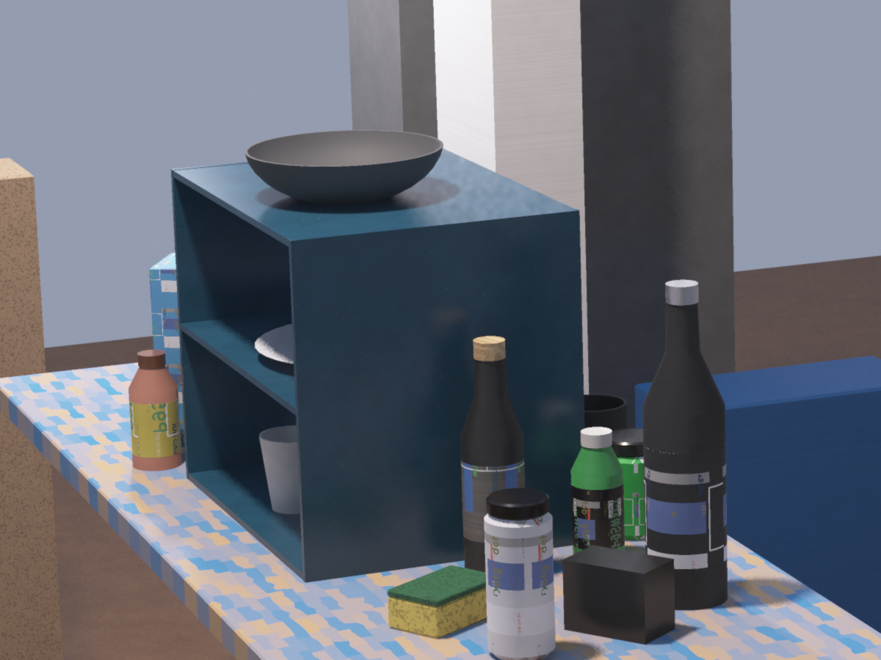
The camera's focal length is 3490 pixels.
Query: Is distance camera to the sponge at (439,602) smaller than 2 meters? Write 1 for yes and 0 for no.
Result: 0
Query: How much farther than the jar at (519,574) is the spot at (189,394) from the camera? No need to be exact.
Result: about 0.6 meters
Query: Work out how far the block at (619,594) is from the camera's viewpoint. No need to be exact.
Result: about 3.1 meters
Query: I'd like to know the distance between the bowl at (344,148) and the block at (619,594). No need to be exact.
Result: about 0.6 meters
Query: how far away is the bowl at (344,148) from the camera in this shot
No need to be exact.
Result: about 3.5 meters
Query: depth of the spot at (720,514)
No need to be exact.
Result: about 3.2 meters
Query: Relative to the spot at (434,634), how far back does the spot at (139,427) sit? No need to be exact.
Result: about 0.6 meters
